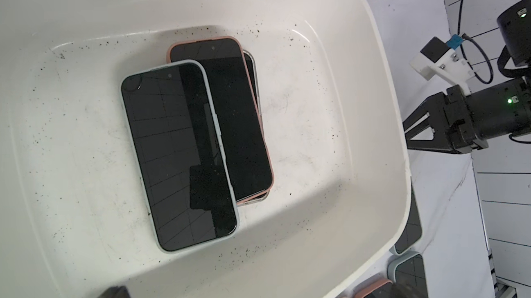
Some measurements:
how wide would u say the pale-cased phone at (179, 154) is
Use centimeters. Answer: 7.4 cm
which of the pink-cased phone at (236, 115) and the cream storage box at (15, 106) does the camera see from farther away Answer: the pink-cased phone
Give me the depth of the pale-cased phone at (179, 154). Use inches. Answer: 9.5 in
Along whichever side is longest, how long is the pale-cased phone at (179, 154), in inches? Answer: 5.9 in
